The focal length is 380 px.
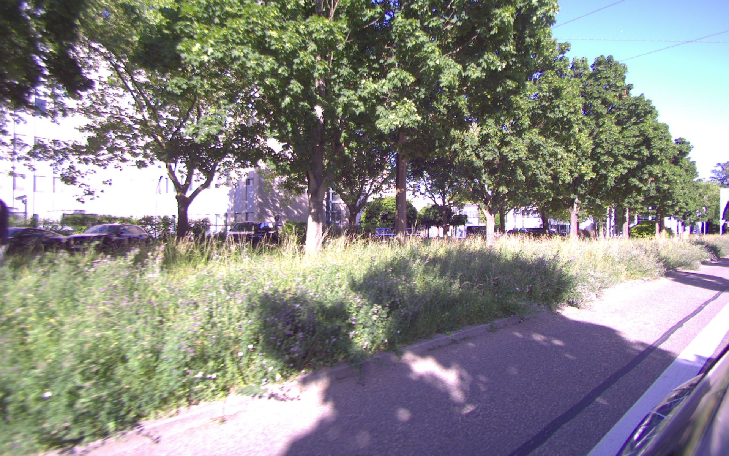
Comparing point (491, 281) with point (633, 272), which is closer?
point (491, 281)

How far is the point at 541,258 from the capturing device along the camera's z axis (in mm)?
7356

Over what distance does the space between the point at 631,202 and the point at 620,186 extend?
21.6ft

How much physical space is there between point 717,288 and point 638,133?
65.6ft

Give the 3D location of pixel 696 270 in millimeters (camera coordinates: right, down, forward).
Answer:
(11999, 1609, 13439)

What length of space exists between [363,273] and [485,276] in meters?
2.14

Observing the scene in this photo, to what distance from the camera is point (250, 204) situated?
35677 millimetres

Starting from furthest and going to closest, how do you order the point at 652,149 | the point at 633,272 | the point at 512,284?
1. the point at 652,149
2. the point at 633,272
3. the point at 512,284

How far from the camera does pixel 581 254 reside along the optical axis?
9.40m

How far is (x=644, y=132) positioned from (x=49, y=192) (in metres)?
59.6

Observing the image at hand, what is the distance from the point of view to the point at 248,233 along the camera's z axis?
21.8 meters

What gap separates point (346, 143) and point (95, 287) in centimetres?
968

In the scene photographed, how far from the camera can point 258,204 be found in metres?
34.9

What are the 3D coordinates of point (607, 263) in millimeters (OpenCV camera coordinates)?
(6118, 949, 9295)

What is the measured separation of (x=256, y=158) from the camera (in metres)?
14.6

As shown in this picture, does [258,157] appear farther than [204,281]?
Yes

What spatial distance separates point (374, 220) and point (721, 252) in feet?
102

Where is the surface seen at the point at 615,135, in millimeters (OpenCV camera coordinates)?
(16081, -5315, 23722)

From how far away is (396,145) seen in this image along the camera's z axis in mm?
14016

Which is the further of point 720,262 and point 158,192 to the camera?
point 158,192

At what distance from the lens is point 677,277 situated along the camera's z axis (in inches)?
447

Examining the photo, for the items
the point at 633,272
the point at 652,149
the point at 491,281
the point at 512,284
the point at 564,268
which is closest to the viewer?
the point at 491,281

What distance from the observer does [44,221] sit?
24240 mm
